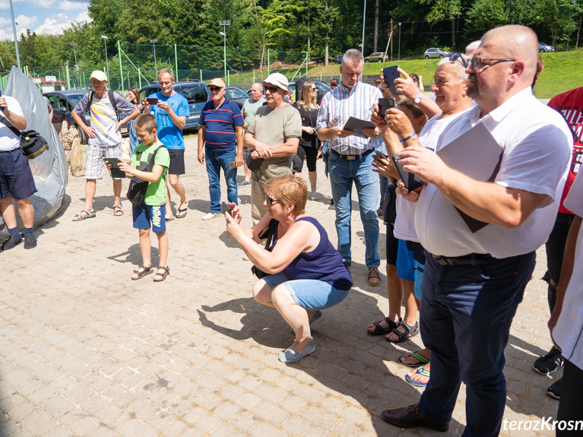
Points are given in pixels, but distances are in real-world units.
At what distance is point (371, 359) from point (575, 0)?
50.4 meters

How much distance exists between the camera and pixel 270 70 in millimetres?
34526

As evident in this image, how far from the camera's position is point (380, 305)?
167 inches

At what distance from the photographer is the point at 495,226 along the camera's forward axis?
1.82m

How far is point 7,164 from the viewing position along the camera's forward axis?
18.0 ft

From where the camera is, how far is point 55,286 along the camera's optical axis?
15.3 feet

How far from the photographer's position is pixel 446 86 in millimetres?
2753

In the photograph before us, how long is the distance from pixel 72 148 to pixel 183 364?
871 cm

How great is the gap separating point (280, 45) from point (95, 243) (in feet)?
190

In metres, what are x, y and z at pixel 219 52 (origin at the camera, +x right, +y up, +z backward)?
(-4.88, 11.20, -30.16)

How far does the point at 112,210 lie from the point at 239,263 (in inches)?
135

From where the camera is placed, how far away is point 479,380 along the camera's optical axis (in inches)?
81.3

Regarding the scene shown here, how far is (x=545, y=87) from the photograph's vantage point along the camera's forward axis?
30.4 m

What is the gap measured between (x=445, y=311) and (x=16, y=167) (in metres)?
5.46

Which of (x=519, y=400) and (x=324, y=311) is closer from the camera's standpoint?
(x=519, y=400)

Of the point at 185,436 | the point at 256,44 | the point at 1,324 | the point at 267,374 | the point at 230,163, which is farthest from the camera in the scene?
the point at 256,44

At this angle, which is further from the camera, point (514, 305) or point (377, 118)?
point (377, 118)

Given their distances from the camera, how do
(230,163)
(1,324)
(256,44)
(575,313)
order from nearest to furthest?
(575,313), (1,324), (230,163), (256,44)

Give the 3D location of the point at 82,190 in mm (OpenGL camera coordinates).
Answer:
(-4195, 564, -8939)

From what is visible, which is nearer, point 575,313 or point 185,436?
point 575,313

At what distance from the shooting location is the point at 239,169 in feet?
36.4

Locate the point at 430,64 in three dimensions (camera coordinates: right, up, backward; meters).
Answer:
(12.65, 14.04, -40.64)

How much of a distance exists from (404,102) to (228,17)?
214 feet
